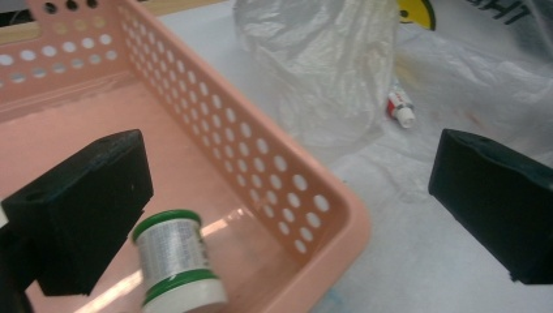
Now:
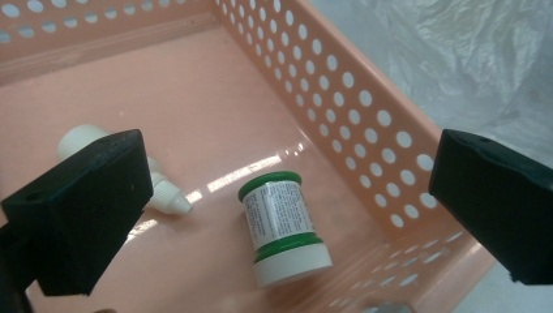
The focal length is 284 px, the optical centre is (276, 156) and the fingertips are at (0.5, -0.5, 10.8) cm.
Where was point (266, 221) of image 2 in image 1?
[152, 262]
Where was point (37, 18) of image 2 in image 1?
out of view
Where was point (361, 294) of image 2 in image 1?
out of view
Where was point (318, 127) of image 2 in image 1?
[224, 164]
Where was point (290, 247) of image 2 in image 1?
[173, 286]
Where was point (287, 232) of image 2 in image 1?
[173, 271]
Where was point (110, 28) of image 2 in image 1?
[37, 86]
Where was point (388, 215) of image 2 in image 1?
[292, 242]
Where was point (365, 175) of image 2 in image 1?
[267, 205]
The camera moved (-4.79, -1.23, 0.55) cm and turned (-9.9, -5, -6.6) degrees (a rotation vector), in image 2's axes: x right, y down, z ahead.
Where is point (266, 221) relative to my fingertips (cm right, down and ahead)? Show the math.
In image 1: (152, 262)
Lens distortion: small
Without the rotation = (152, 262) rotated by (9.9, 5, 6.6) degrees = (177, 194)
Disparity in x = 177 - 266 = -89 px
Pixels from centre = 177 - 276 = -99 px
Depth = (focal length * move right - pixels from centre * move ahead) / disparity = (284 * (-4.79) - (-99) * 0.55) / (-89) = (-1360.36 - (-54.45)) / (-89) = -1305.91 / (-89) = 14.7 cm
Right of the camera = (x - centre x) * depth / focal length = (266 - 276) * 14.7 / 284 = -0.5 cm
Down from the camera = (y - centre y) * depth / focal length = (221 - 156) * 14.7 / 284 = 3.4 cm
Offset = (right, down, depth) - fingertips = (-0.5, 3.4, 14.7) - (0.5, -0.5, 10.8) = (-1.0, 3.9, 3.9) cm
Between the fingers? no
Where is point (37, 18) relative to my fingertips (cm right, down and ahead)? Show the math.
In image 1: out of view, so can't triangulate
Estimated depth ≈ 20.8 cm
Right of the camera ≈ -17.7 cm
Down from the camera ≈ -10.2 cm
Offset = (right, down, depth) - fingertips = (-17.7, -10.2, 20.8) - (0.5, -0.5, 10.8) = (-18.2, -9.7, 10.0) cm
Between the fingers? no
